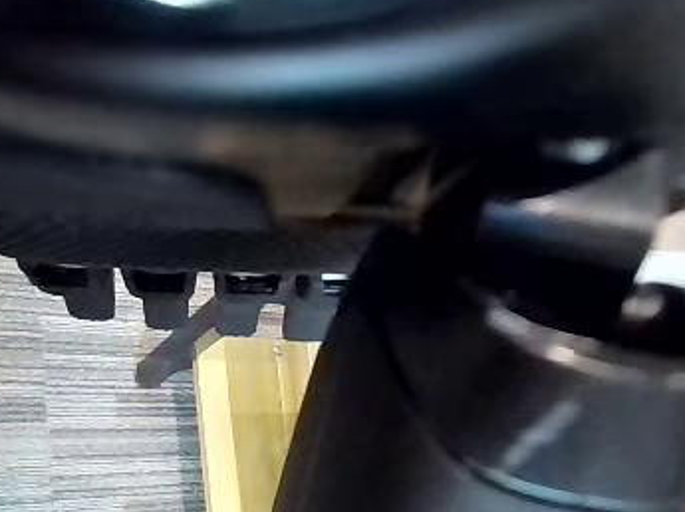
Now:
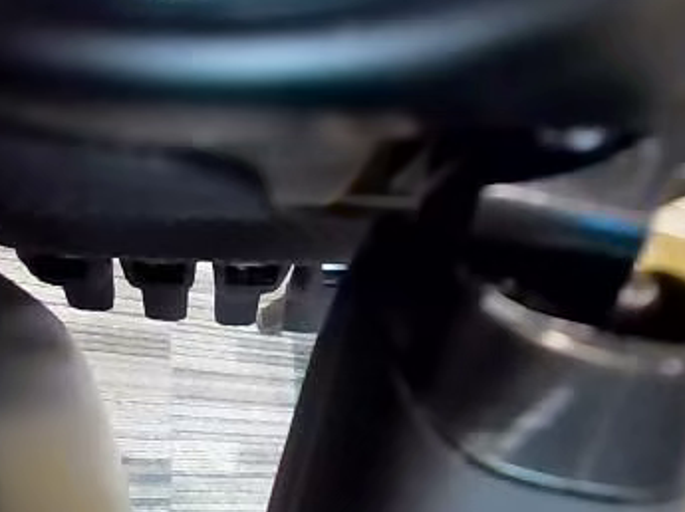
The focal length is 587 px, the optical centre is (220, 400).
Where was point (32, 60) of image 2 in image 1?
on the gripper
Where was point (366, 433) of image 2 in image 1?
on the gripper
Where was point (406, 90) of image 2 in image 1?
on the gripper
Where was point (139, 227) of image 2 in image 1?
on the gripper
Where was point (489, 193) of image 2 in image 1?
moved
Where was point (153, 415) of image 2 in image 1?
[32, 479]
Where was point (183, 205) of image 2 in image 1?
on the gripper
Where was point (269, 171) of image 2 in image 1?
on the gripper
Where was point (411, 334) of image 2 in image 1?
on the gripper
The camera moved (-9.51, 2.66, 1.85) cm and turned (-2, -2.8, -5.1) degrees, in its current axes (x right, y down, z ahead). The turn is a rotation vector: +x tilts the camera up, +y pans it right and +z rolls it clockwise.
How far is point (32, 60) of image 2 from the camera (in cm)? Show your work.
Match in image 1: it moves with the camera, so can't triangulate
Estimated depth ≈ 4.3 cm
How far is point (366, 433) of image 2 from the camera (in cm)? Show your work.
Match in image 1: it moves with the camera, so can't triangulate
Estimated depth ≈ 4.6 cm
